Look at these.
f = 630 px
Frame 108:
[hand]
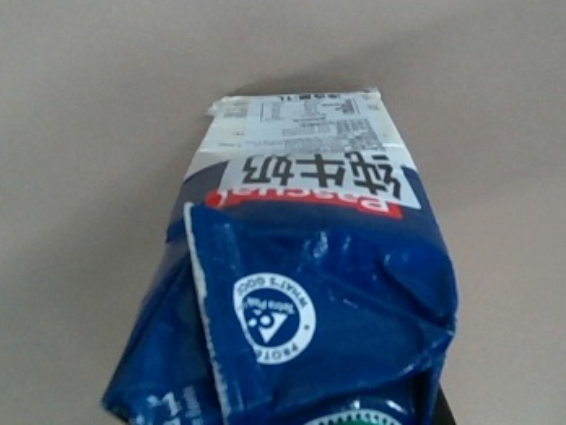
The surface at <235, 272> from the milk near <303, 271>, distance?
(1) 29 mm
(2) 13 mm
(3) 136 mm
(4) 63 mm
(2)
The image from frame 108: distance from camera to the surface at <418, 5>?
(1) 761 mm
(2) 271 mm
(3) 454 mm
(2)
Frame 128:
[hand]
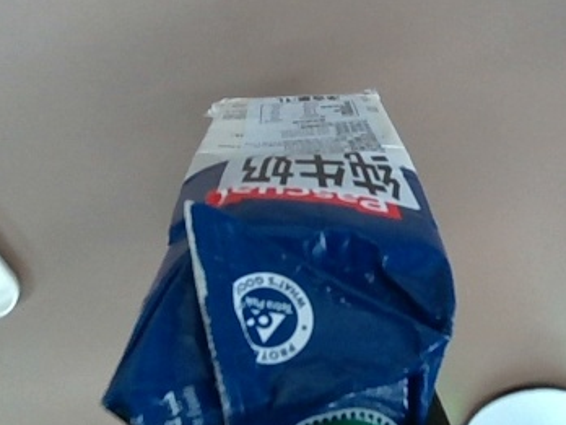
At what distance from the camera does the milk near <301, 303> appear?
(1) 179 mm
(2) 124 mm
(2)
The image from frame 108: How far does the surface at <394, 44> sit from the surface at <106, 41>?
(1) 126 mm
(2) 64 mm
(1)
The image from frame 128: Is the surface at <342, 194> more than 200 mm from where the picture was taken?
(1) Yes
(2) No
(2)
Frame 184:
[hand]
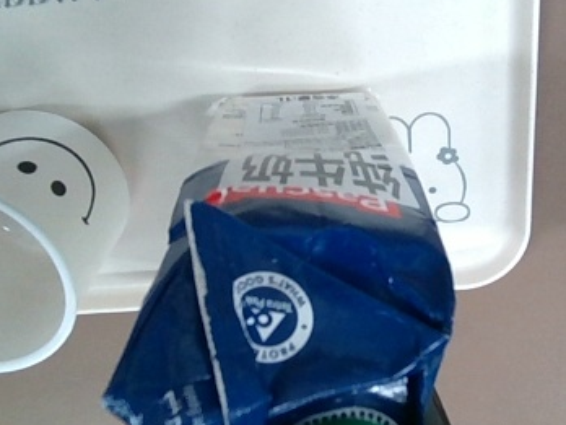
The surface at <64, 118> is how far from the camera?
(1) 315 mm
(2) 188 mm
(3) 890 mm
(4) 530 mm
(1)
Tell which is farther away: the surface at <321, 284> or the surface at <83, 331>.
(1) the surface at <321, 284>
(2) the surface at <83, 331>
(2)
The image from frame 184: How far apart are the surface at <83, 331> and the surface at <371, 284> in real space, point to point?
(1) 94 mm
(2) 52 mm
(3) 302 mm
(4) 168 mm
(3)
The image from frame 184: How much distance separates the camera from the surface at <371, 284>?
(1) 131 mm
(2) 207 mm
(1)
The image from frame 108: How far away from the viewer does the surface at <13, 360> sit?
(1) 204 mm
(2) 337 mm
(2)
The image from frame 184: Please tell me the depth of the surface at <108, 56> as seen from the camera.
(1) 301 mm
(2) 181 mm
(1)
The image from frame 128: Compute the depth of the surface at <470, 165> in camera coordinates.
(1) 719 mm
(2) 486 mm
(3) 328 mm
(2)
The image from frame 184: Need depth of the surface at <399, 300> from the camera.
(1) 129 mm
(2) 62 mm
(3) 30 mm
(1)
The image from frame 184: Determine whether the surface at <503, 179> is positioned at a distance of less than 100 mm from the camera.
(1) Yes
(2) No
(2)
